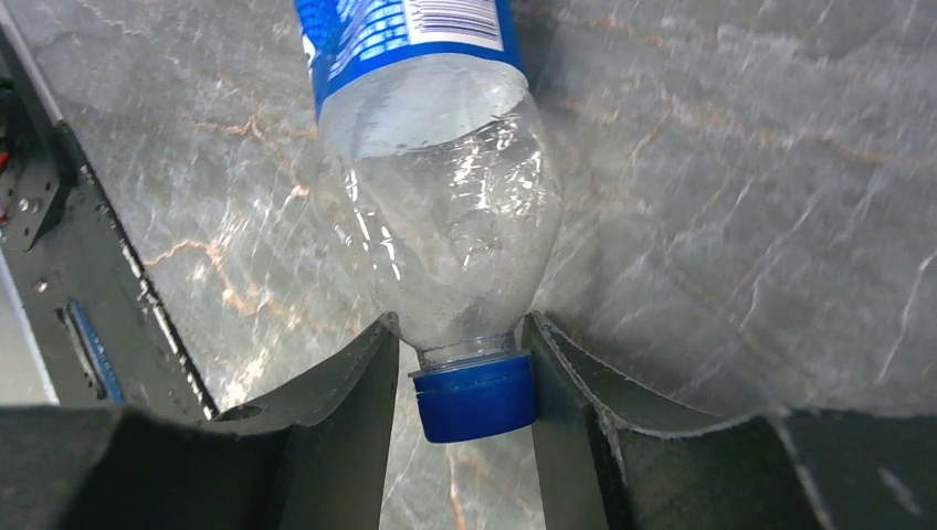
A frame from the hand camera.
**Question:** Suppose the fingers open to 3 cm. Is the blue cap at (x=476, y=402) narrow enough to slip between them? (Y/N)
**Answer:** Y

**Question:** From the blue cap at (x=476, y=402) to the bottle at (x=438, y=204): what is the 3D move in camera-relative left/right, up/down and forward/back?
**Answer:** 0.9 cm to the left, 4.7 cm up, 0.2 cm forward

